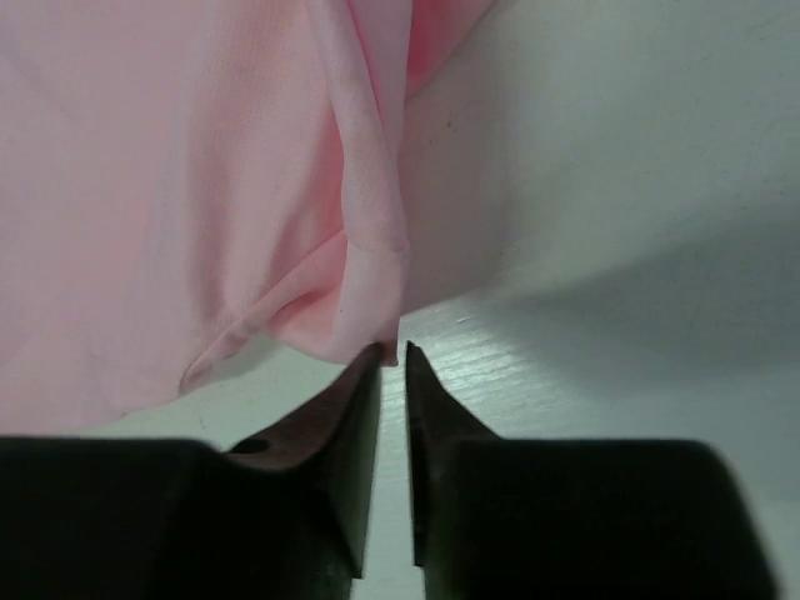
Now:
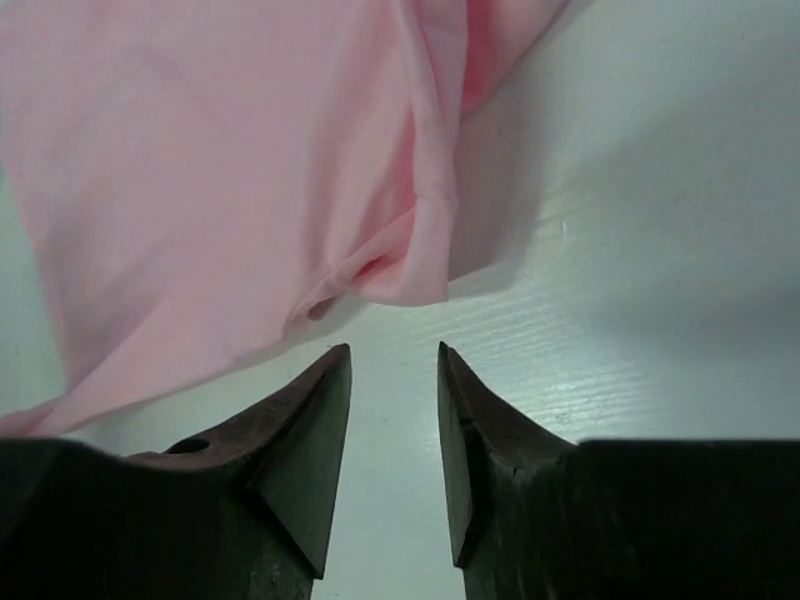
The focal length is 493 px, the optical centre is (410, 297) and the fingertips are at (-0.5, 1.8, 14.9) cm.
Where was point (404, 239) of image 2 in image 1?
[332, 274]
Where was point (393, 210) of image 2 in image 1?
[314, 238]
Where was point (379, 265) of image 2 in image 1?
[300, 302]
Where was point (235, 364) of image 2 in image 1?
[124, 422]
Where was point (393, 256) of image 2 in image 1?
[318, 295]
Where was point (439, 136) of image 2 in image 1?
[380, 159]
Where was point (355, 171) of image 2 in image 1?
[257, 189]
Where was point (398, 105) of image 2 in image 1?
[311, 98]
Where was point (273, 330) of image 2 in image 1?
[166, 389]
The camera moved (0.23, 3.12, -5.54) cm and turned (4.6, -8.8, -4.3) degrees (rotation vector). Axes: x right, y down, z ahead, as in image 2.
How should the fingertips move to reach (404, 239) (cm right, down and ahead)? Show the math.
Match in image 1: (332, 274)
Lens distortion: small
Corrected for the turn = (332, 274) rotated by (-4.6, 8.8, 4.3) degrees = (409, 311)
Disparity in y = 311 - 239 = 72 px
Pixels from centre = 311 - 297 = 14 px
Depth = (focal length · move down - pixels from centre · move ahead) / disparity = (493 · 3.12 - 14 · (-5.54)) / 72 = (1538.16 - (-77.56)) / 72 = 1615.72 / 72 = 22.4 cm
Right of the camera = (x - centre x) · depth / focal length = (404 - 410) · 22.4 / 493 = -0.3 cm
Down from the camera = (y - centre y) · depth / focal length = (239 - 297) · 22.4 / 493 = -2.6 cm
From the fingertips = (right, down, depth) - fingertips = (-0.3, -2.6, 22.4) - (-0.5, 1.8, 14.9) = (0.2, -4.4, 7.5) cm
Between the fingers? no
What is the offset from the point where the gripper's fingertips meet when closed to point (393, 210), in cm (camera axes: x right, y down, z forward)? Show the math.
Match in image 1: (314, 238)
Lens distortion: small
Corrected for the turn = (314, 238) rotated by (-4.6, 8.8, 4.3) degrees = (394, 275)
Disparity in y = 275 - 210 = 65 px
Pixels from centre = 275 - 297 = -22 px
Depth = (focal length · move down - pixels from centre · move ahead) / disparity = (493 · 3.12 - (-22) · (-5.54)) / 65 = (1538.16 - 121.88) / 65 = 1416.28 / 65 = 21.8 cm
Right of the camera = (x - centre x) · depth / focal length = (393 - 410) · 21.8 / 493 = -0.8 cm
Down from the camera = (y - centre y) · depth / focal length = (210 - 297) · 21.8 / 493 = -3.8 cm
From the fingertips = (right, down, depth) - fingertips = (-0.8, -3.8, 21.8) - (-0.5, 1.8, 14.9) = (-0.3, -5.6, 6.9) cm
Between the fingers? no
